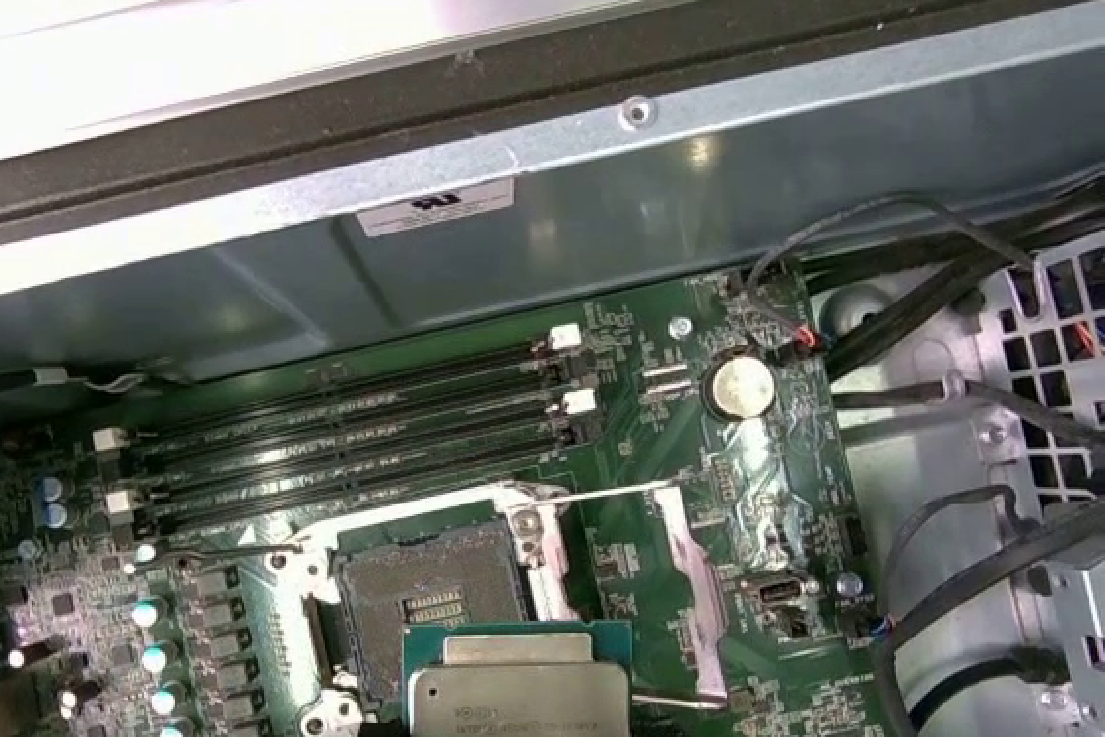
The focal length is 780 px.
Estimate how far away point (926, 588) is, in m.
0.27
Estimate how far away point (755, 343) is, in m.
0.26
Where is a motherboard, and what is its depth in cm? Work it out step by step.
Pixel: (201, 566)
Edge pixels: (34, 705), (864, 535)
Apparent span = √((864 − 34)² + (705 − 535)²) = 847 px
Physical span ≈ 28.0 cm
Depth = focal length × physical span ÷ apparent span = 780 × 28.0 ÷ 847 = 25.8 cm
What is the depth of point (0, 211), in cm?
11.1
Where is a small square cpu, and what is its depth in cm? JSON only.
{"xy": [520, 730], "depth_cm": 14.7}
